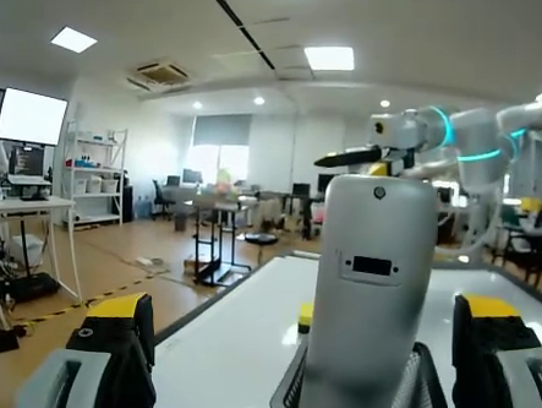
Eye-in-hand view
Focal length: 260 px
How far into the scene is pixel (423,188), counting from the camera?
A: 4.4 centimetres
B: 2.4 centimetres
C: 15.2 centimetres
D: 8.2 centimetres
D: 8.2 centimetres

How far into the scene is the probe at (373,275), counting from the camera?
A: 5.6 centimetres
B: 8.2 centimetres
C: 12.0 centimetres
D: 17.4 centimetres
B: 8.2 centimetres

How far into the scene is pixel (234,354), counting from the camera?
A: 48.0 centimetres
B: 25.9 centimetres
B: 25.9 centimetres

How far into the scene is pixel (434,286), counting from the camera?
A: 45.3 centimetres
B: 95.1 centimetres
A: 45.3 centimetres

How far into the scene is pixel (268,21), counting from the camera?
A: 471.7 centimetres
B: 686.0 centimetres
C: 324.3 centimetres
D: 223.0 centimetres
D: 223.0 centimetres

